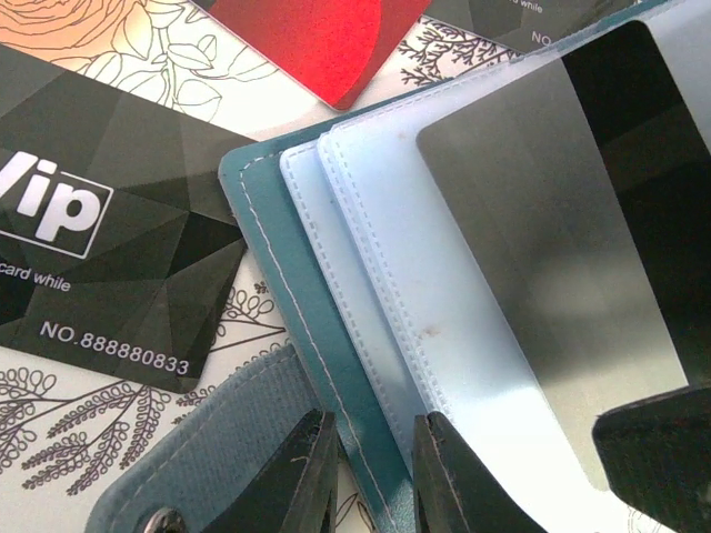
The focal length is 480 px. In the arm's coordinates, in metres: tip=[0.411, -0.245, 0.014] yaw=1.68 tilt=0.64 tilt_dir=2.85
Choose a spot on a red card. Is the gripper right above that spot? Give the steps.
Red card: at (328, 39)
Going straight down, the gripper lands at: (376, 439)
Gap right in the image ~ -0.009 m
Gap up in the image ~ 0.087 m
Image right, in the arm's axes = (cos(yaw), sin(yaw)) = (cos(1.68), sin(1.68)) = (-0.109, 0.994)
Image up, in the arm's axes = (-sin(yaw), cos(yaw)) = (-0.994, -0.109)
Move = gap right * image right + gap up * image up = -0.009 * (-0.109, 0.994) + 0.087 * (-0.994, -0.109) = (-0.085, -0.018) m
New position = tip + move = (0.411, -0.245) + (-0.085, -0.018) = (0.326, -0.263) m
Distance to move = sqrt((-0.085)**2 + (-0.018)**2) = 0.087 m
Lined up (within 0.02 m)? 0.087 >= 0.02, so no
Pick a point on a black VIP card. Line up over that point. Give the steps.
Black VIP card: at (69, 244)
Going straight down, the gripper lands at: (376, 439)
Gap right in the image ~ -0.058 m
Gap up in the image ~ 0.038 m
Image right, in the arm's axes = (cos(yaw), sin(yaw)) = (cos(1.68), sin(1.68)) = (-0.109, 0.994)
Image up, in the arm's axes = (-sin(yaw), cos(yaw)) = (-0.994, -0.109)
Move = gap right * image right + gap up * image up = -0.058 * (-0.109, 0.994) + 0.038 * (-0.994, -0.109) = (-0.031, -0.062) m
New position = tip + move = (0.411, -0.245) + (-0.031, -0.062) = (0.380, -0.307) m
Distance to move = sqrt((-0.031)**2 + (-0.062)**2) = 0.069 m
Lined up to begin with (within 0.02 m)? 0.069 >= 0.02, so no
